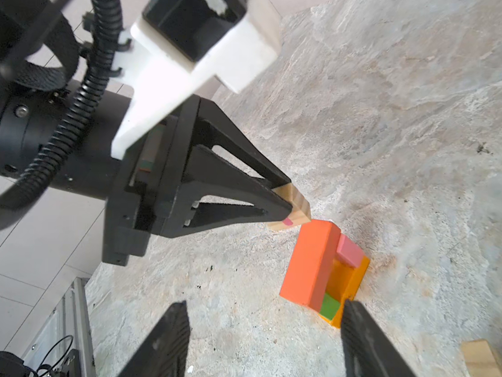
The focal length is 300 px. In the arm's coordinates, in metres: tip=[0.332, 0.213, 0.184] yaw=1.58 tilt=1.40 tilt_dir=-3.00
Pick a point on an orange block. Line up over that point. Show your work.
Orange block: at (310, 266)
Going straight down, the gripper lands: below the picture
Error right in the picture ≈ -0.039 m
Error up in the picture ≈ 0.079 m
Picture right, in the arm's axes = (cos(yaw), sin(yaw)) = (cos(1.58), sin(1.58)) = (-0.009, 1.000)
Picture up, in the arm's axes = (-sin(yaw), cos(yaw)) = (-1.000, -0.009)
Move = error right × picture right + error up × picture up = -0.039 × (-0.009, 1.000) + 0.079 × (-1.000, -0.009) = (-0.079, -0.040) m
New position = tip + move = (0.332, 0.213) + (-0.079, -0.040) = (0.253, 0.173) m
Length of the move = √((-0.079)² + (-0.040)²) = 0.089 m
Lined up to begin with (within 0.02 m)? 0.089 ≥ 0.02, so no
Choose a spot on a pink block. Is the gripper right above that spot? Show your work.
Pink block: at (349, 253)
Going straight down, the gripper lands: below the picture
Error right in the picture ≈ -0.018 m
Error up in the picture ≈ 0.094 m
Picture right, in the arm's axes = (cos(yaw), sin(yaw)) = (cos(1.58), sin(1.58)) = (-0.009, 1.000)
Picture up, in the arm's axes = (-sin(yaw), cos(yaw)) = (-1.000, -0.009)
Move = error right × picture right + error up × picture up = -0.018 × (-0.009, 1.000) + 0.094 × (-1.000, -0.009) = (-0.094, -0.019) m
New position = tip + move = (0.332, 0.213) + (-0.094, -0.019) = (0.238, 0.194) m
Length of the move = √((-0.094)² + (-0.019)²) = 0.096 m
Lined up (within 0.02 m)? 0.096 ≥ 0.02, so no
